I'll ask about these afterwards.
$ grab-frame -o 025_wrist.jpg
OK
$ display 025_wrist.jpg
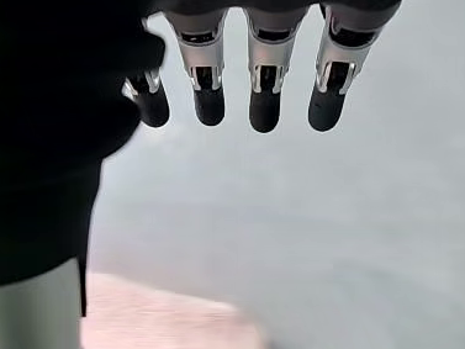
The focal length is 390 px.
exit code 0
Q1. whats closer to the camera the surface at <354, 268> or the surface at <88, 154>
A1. The surface at <88, 154>.

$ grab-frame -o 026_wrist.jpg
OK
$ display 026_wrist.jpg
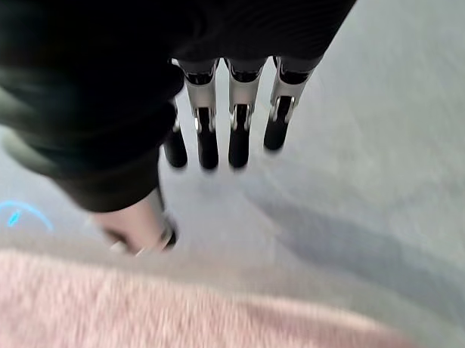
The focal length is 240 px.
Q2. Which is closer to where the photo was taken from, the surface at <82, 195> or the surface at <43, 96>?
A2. The surface at <43, 96>.

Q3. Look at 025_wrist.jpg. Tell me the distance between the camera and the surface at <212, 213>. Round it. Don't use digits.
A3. Thirty-four centimetres.

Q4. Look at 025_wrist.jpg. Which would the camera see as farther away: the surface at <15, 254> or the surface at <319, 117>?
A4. The surface at <319, 117>.

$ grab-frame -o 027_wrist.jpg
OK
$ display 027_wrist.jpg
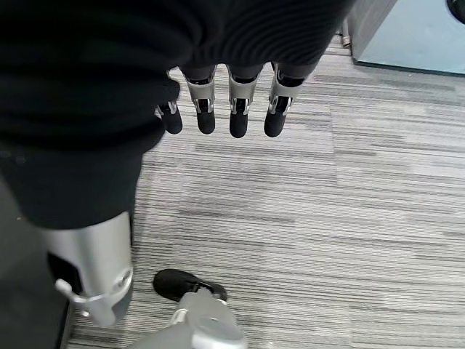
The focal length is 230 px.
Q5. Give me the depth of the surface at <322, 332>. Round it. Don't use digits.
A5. Fifty-three centimetres.

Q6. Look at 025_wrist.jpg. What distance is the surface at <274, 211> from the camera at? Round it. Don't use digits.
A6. Thirty-five centimetres.

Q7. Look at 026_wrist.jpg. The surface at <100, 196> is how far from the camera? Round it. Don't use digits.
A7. Eight centimetres.

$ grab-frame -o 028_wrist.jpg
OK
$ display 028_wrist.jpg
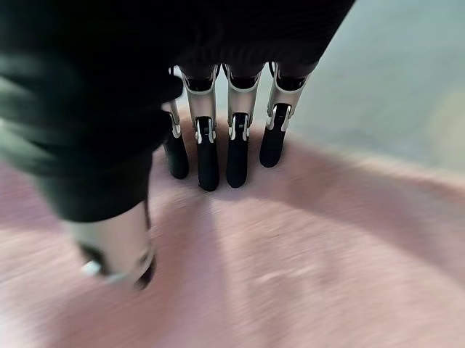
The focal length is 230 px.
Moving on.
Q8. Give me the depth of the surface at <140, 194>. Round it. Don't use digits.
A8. Eight centimetres.

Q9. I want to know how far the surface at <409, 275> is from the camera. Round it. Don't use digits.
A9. Fourteen centimetres.

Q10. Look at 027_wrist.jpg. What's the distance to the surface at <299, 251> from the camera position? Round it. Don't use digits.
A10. Fifty-nine centimetres.

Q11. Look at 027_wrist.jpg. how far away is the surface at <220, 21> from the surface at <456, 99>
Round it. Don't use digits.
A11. One hundred eight centimetres.

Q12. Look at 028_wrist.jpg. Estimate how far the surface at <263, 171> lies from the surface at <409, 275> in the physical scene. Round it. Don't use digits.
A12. Eleven centimetres.

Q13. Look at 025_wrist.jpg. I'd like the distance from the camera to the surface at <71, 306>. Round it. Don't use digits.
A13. Seven centimetres.

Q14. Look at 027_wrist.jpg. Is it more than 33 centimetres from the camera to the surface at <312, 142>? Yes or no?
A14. Yes.

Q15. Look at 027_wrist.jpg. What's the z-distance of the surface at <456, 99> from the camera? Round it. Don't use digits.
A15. Seventy-six centimetres.

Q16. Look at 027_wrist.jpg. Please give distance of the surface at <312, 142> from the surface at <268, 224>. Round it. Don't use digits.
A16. Twenty-nine centimetres.

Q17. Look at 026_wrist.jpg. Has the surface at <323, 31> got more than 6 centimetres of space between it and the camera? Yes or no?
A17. Yes.

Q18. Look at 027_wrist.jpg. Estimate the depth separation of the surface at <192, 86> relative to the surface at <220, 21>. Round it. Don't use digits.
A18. Seven centimetres.

